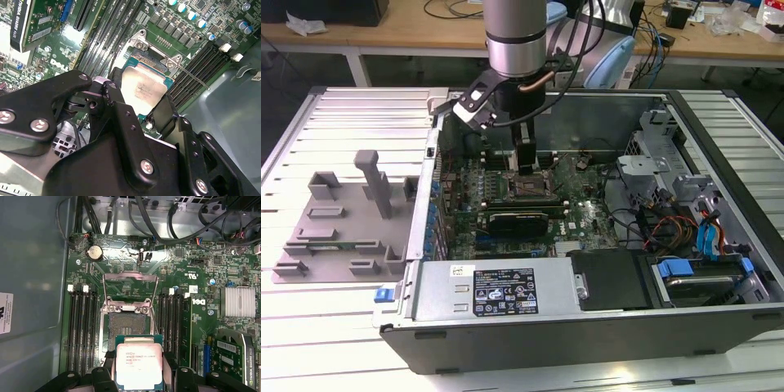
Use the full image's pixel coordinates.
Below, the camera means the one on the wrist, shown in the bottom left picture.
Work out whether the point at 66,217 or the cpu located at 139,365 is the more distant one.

the point at 66,217

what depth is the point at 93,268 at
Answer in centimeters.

about 23.6cm

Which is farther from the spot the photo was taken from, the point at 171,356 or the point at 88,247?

the point at 88,247

